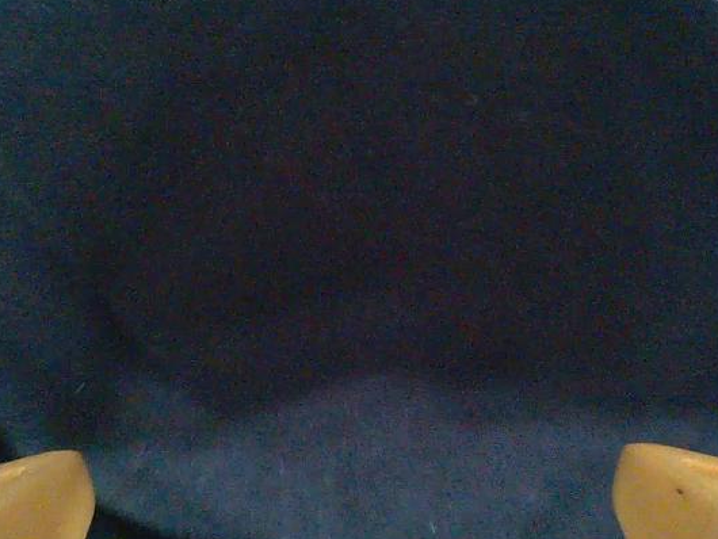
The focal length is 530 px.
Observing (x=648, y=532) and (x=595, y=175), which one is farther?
(x=595, y=175)

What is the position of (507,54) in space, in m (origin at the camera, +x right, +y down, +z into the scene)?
(0.027, -0.040, 0.098)

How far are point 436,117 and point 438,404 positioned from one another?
66 mm

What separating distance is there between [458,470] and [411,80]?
0.09 metres

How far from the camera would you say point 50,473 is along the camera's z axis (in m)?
0.08

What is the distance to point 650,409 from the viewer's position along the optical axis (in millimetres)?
129

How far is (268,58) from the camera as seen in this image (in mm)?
98

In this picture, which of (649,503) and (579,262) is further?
(579,262)

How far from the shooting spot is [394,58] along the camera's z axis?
99 millimetres

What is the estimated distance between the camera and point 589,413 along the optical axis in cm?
12.9

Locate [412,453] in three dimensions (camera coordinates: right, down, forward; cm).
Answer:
(1.3, 4.4, 12.8)

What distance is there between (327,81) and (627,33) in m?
0.06

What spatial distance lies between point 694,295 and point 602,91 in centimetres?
5.0

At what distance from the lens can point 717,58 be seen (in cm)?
10.2

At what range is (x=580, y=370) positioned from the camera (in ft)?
0.41

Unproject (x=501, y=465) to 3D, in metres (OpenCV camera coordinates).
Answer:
(0.035, 0.048, 0.130)

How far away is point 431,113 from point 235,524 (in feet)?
0.35

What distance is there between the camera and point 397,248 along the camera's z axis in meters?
0.12

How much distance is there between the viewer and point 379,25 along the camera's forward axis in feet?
0.31

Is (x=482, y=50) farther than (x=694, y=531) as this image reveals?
Yes

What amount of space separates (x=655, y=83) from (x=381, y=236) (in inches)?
2.41

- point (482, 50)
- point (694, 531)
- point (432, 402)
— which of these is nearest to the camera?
point (694, 531)

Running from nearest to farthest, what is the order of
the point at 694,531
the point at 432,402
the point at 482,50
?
the point at 694,531 → the point at 482,50 → the point at 432,402
